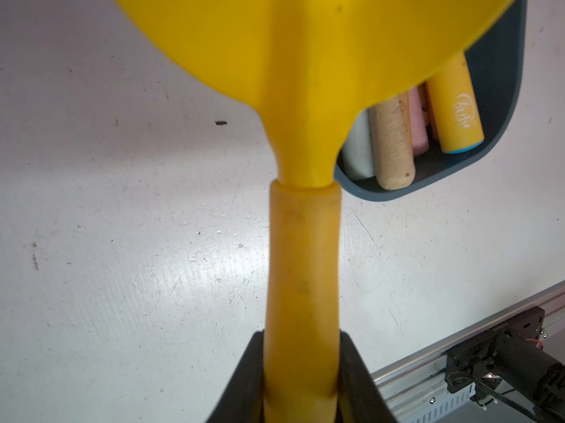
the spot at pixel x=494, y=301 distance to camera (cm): 33.5
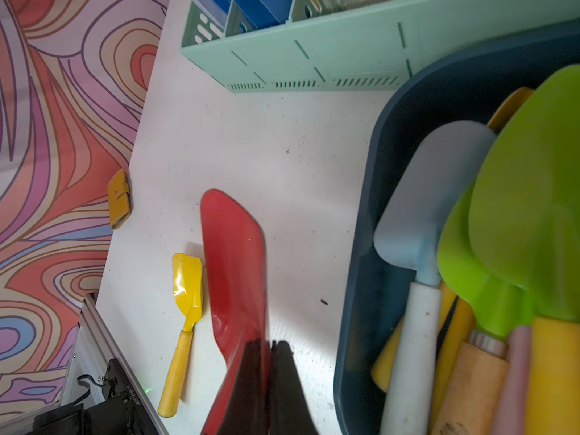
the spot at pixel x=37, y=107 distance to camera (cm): 41.7
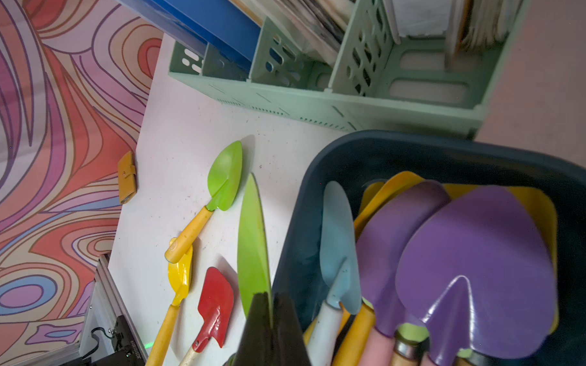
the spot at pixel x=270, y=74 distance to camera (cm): 21.1
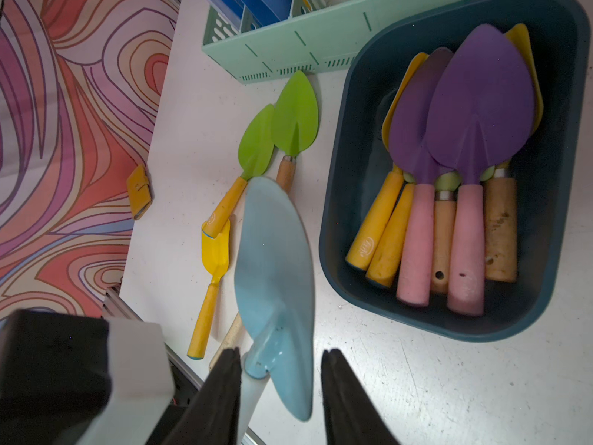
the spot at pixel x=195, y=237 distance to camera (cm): 45.9
